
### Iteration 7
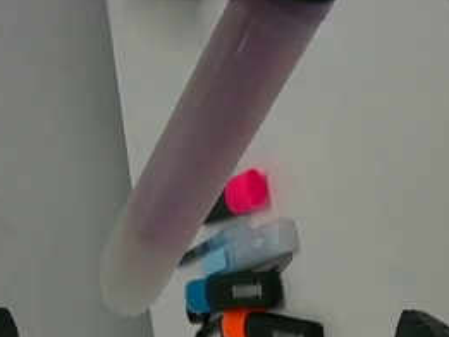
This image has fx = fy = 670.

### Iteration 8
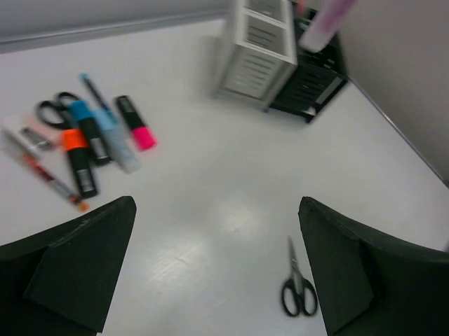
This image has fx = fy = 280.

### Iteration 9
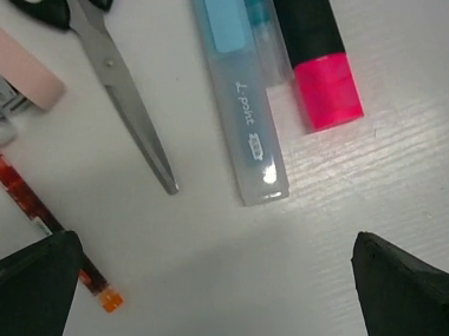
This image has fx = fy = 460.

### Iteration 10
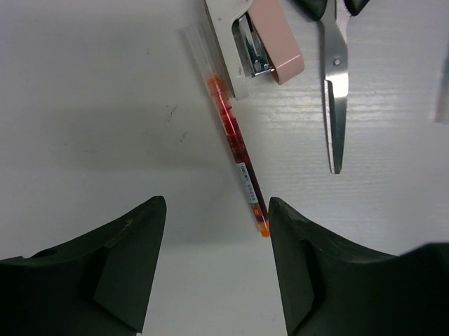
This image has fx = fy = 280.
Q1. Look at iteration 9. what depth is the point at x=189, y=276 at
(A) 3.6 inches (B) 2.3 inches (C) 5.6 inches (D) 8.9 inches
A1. D

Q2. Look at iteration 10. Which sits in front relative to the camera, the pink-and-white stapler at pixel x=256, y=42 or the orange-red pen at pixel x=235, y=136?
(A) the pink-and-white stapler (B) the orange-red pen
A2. A

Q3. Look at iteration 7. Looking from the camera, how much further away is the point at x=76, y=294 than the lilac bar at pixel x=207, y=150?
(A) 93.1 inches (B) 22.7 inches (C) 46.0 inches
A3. B

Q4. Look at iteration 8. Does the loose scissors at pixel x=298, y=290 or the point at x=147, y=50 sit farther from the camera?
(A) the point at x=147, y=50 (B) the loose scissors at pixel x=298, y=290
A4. A

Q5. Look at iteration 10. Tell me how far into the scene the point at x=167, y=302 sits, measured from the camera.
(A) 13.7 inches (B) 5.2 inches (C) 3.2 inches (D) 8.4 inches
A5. D

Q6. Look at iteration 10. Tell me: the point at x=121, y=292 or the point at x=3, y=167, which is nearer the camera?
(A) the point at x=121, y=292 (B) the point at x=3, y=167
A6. A

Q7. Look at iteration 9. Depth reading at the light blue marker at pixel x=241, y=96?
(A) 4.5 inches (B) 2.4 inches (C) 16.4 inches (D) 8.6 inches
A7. D

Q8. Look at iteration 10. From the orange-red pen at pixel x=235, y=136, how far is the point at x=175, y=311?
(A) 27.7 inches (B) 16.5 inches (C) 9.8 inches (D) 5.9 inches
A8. D

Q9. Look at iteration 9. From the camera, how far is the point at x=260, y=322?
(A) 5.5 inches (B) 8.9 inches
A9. B

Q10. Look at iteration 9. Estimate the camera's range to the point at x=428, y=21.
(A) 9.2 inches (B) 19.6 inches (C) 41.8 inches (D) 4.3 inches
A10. A

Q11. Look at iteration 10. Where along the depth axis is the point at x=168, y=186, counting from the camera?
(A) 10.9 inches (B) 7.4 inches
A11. B

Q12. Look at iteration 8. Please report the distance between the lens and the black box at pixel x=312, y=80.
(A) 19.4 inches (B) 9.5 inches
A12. A

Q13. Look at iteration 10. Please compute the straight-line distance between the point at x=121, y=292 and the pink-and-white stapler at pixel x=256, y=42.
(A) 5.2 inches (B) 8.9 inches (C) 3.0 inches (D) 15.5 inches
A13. A

